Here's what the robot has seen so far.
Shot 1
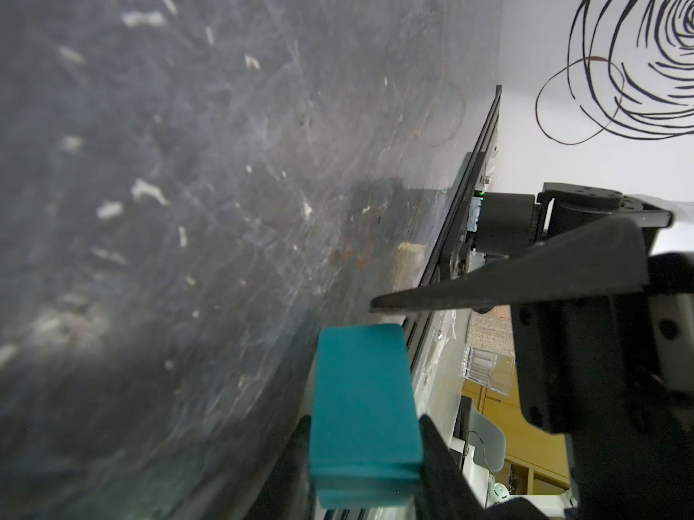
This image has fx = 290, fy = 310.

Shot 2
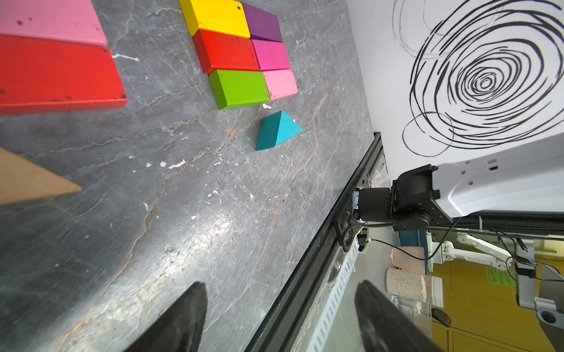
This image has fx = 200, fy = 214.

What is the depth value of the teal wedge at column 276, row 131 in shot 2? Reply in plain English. 20.6 cm from the camera.
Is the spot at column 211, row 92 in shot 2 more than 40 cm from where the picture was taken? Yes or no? No
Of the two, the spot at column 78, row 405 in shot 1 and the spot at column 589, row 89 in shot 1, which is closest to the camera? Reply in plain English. That would be the spot at column 78, row 405 in shot 1.
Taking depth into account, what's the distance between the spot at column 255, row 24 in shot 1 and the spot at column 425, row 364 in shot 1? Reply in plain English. Approximately 23.3 cm.
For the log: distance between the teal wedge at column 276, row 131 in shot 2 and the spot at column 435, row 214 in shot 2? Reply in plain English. Estimated: 28.1 cm.
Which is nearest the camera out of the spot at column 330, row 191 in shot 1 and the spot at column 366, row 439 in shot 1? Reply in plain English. The spot at column 366, row 439 in shot 1, by the look of it.
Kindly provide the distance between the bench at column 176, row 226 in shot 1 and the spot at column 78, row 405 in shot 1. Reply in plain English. 3.0 cm or so.
